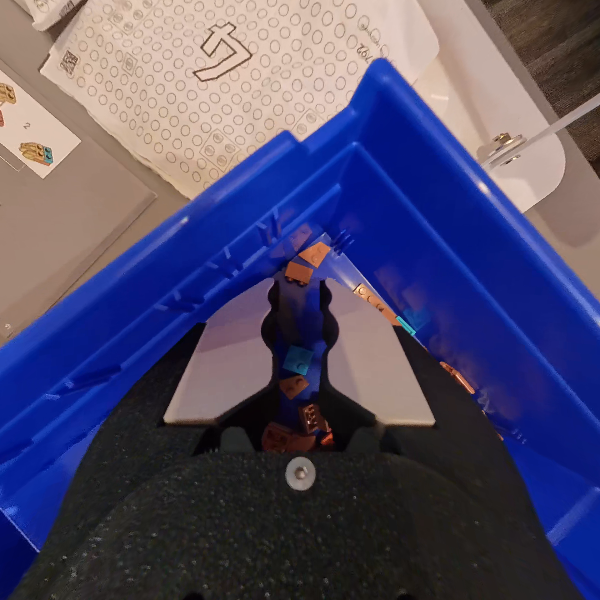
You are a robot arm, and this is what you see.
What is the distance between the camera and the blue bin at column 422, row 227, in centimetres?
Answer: 10.0 cm
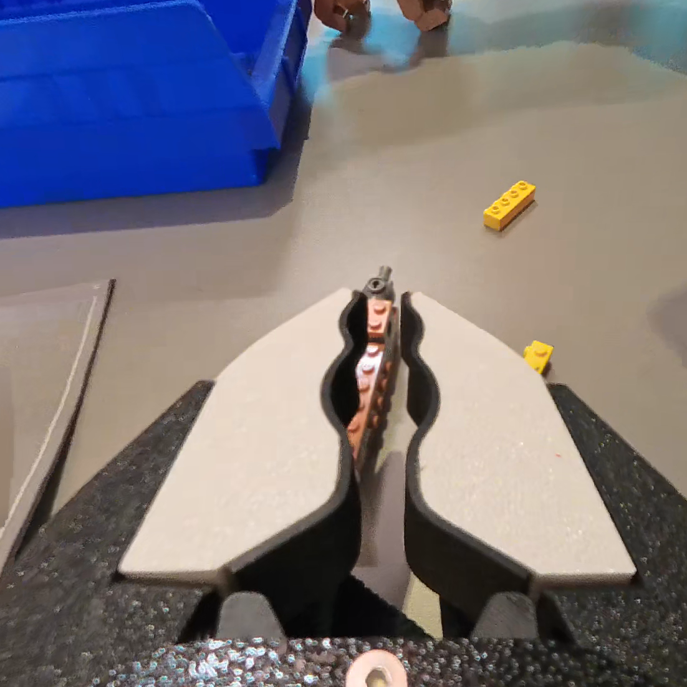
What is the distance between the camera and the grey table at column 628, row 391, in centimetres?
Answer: 18.5 cm
